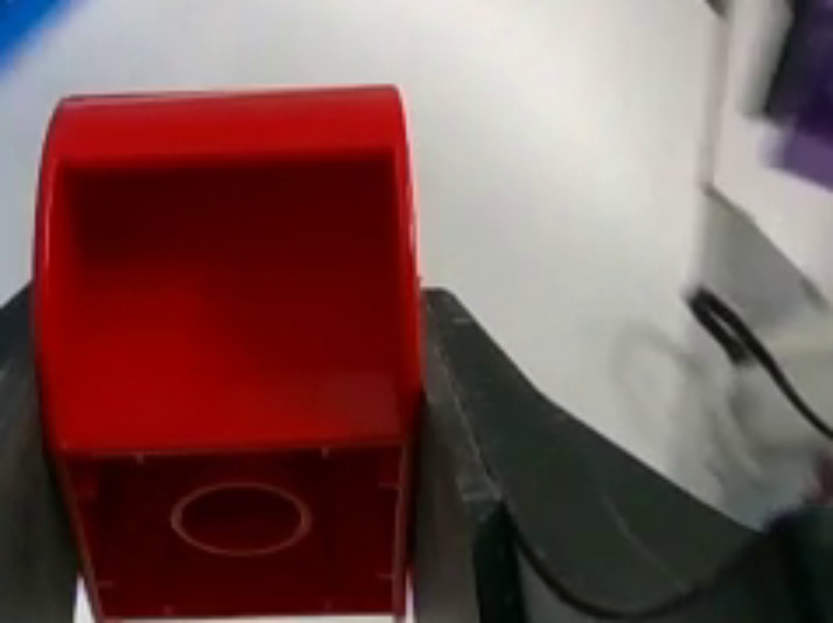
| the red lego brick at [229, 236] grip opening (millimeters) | 33 |
